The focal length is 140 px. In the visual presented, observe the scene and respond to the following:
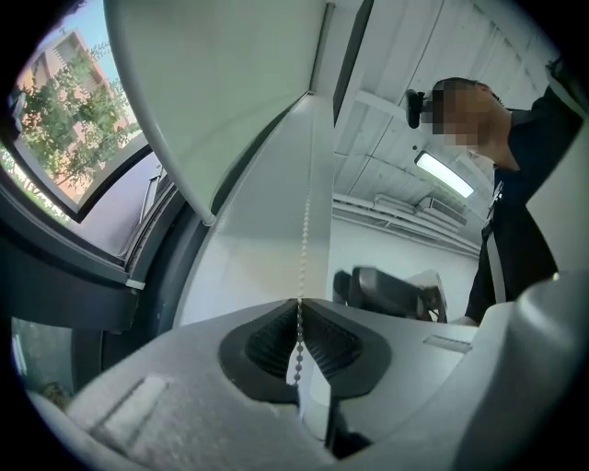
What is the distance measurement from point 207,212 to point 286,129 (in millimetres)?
436

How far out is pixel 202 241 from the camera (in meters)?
0.223

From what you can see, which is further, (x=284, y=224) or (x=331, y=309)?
(x=284, y=224)

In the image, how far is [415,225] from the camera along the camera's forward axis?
70.62 inches

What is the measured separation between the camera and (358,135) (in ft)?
4.095

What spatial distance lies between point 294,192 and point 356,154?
1609 millimetres

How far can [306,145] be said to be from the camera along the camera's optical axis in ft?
1.299

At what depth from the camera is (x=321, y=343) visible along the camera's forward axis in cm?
7.7

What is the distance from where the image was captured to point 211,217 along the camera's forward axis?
22.9 centimetres

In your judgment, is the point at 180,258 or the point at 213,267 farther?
the point at 213,267

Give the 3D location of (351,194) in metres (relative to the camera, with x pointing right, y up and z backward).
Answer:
(0.877, 0.604, -2.002)

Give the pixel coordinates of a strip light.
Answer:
[444, 174]

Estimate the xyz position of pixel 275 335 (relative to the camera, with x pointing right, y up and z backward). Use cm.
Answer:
(-1.1, -6.1, -7.3)

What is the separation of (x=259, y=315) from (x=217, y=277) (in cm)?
16.3

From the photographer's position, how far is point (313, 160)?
36.1 centimetres

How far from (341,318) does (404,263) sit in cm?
254.1

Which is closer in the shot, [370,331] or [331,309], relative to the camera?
[370,331]

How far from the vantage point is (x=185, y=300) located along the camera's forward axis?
17.8 centimetres
